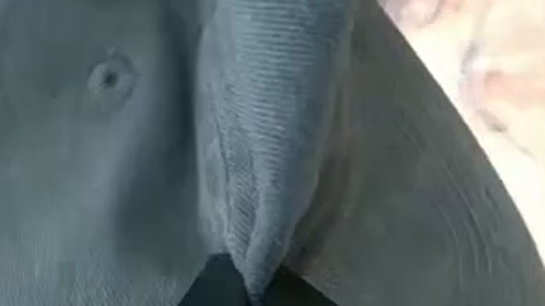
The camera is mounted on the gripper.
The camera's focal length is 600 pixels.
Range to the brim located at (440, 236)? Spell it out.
Twelve centimetres.

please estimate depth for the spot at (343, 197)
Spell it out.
Eleven centimetres.

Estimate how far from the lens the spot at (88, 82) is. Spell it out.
Twelve centimetres.

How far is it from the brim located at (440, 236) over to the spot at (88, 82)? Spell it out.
Eight centimetres.

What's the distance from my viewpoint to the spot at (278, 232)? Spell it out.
Nine centimetres.

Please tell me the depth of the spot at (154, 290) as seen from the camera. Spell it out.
Eleven centimetres.

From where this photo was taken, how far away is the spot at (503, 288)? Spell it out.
Thirteen centimetres.

